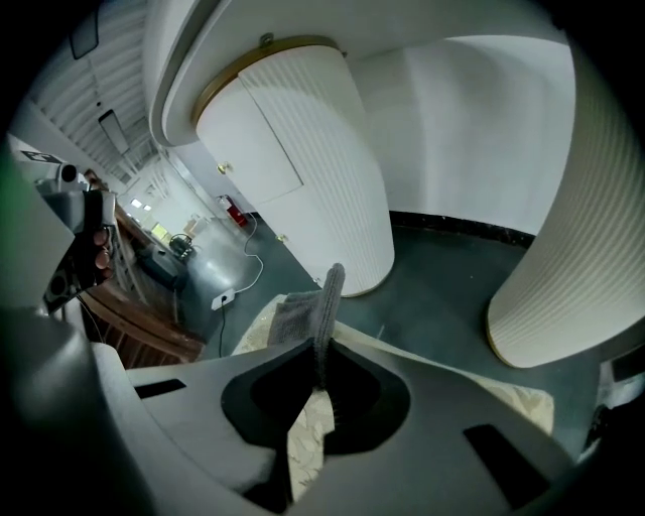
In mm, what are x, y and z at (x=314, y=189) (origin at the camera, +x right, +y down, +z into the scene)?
(-13, -144, 289)

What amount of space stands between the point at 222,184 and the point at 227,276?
1.185 m

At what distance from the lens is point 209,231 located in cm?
261.9

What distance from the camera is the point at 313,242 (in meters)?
0.406

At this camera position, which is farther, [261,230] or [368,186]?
[261,230]

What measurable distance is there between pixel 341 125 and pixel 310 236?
25.6 centimetres

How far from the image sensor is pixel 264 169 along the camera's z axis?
0.838ft

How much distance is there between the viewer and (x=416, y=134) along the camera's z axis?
0.392 metres

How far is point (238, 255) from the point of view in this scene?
4.416 feet

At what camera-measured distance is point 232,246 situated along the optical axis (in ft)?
5.116

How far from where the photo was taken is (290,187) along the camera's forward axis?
0.927ft

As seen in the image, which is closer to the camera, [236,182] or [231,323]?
[236,182]

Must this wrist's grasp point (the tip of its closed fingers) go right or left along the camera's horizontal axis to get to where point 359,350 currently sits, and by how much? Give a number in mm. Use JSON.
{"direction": "right", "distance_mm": 31}

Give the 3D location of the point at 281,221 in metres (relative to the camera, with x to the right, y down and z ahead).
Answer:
(-0.101, -0.101, 0.368)

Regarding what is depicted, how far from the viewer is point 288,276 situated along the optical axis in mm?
884

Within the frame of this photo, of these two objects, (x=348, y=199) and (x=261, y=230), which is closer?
(x=348, y=199)

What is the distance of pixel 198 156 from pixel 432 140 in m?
2.217

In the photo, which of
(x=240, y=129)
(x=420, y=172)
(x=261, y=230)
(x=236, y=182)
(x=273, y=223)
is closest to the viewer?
(x=240, y=129)

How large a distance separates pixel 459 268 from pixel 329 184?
2.001 ft

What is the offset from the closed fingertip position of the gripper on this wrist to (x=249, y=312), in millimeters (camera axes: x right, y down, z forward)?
(-417, 250, 711)

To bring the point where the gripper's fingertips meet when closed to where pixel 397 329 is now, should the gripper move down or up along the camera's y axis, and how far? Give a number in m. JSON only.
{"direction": "down", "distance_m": 0.186}

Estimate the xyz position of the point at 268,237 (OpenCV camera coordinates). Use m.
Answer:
(-0.477, -0.217, 1.313)

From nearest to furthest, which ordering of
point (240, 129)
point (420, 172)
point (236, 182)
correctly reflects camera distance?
1. point (240, 129)
2. point (236, 182)
3. point (420, 172)

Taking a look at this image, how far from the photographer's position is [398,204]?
676mm

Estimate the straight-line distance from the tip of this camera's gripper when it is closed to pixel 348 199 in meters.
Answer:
0.298

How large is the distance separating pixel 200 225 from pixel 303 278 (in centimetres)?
391.5

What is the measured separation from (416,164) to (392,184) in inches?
5.73
